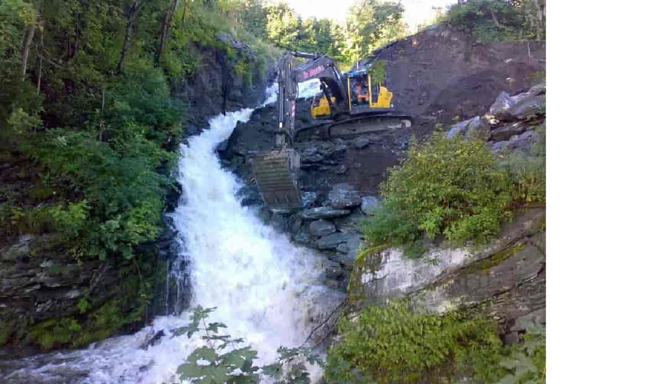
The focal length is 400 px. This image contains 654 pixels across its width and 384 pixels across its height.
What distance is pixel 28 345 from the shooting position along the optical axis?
22.1ft

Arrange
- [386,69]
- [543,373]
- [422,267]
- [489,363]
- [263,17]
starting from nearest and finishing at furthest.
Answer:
[543,373] < [489,363] < [422,267] < [386,69] < [263,17]

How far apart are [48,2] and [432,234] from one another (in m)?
9.08

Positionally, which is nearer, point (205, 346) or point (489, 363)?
point (205, 346)

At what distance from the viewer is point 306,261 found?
8672mm

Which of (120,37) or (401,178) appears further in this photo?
(120,37)

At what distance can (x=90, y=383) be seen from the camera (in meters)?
5.73

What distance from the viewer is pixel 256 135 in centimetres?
1367

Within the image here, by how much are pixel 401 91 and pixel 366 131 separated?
4.92 m

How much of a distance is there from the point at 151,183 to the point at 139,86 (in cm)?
354

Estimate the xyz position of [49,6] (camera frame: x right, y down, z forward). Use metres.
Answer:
(-5.89, -3.93, 8.28)

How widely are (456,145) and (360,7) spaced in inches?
734

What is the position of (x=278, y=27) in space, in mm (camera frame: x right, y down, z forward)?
(-3567, -12139, 29389)

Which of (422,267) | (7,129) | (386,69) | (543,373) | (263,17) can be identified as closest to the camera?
(543,373)

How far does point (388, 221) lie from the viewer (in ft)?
17.8

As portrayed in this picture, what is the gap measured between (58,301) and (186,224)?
298 centimetres

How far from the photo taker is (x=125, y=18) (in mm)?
10889

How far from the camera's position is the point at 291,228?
31.4 ft

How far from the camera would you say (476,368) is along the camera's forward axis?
13.5ft

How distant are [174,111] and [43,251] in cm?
463

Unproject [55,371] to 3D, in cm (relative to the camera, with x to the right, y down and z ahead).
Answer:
(-414, 273, 602)

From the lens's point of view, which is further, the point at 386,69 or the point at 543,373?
the point at 386,69

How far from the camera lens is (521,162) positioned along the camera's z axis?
15.1 ft
